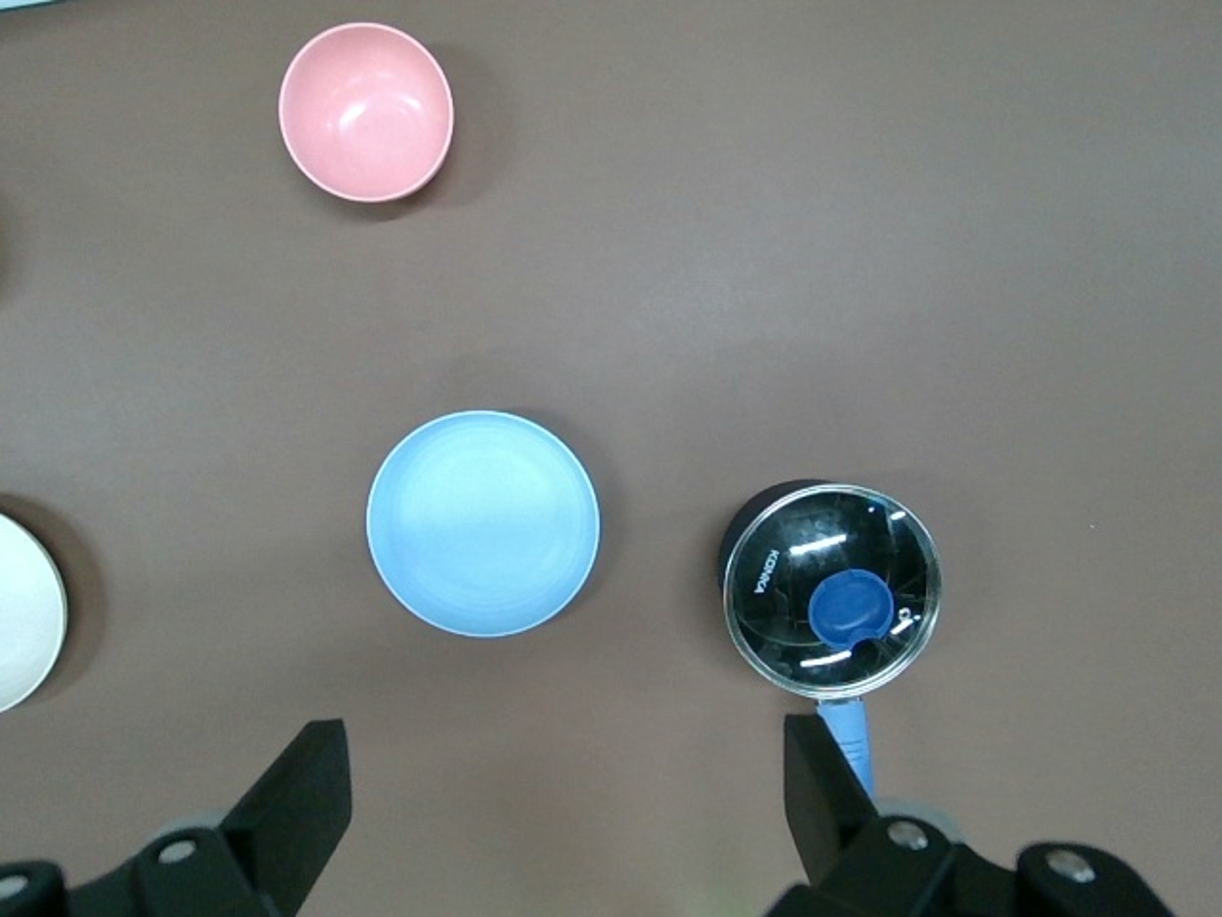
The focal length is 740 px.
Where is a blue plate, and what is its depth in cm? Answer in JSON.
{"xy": [484, 524], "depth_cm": 65.5}
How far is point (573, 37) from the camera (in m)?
0.614
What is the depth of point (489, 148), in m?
0.624
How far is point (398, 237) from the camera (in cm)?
63.3
